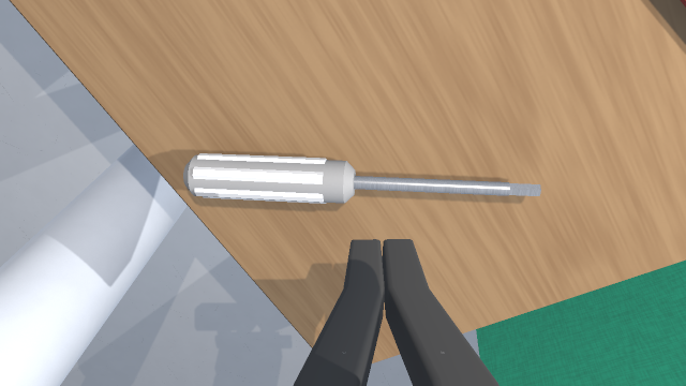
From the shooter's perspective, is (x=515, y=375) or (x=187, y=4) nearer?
(x=187, y=4)

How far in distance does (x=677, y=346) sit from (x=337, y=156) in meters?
0.373

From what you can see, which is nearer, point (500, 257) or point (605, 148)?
point (605, 148)

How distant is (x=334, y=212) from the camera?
195mm

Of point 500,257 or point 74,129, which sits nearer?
point 500,257

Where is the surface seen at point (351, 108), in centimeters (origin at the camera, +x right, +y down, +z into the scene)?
(0.3, -2.8, 17.2)

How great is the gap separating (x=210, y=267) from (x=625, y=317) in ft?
3.871

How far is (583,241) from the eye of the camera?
0.617 ft

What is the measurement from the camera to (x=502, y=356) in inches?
19.38

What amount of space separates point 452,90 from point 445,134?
0.016 metres

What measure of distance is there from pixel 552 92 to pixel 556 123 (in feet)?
0.036

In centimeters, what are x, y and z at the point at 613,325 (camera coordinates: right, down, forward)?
(23.9, 11.7, 45.2)

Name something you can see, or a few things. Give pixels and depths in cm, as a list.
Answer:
- screwdriver [314,180]: 17.1 cm

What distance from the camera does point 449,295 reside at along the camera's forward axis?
0.686 ft

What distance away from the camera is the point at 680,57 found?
15.1cm

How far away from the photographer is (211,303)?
59.97 inches

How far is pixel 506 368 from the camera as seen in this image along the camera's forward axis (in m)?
0.479

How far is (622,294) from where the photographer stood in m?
0.472
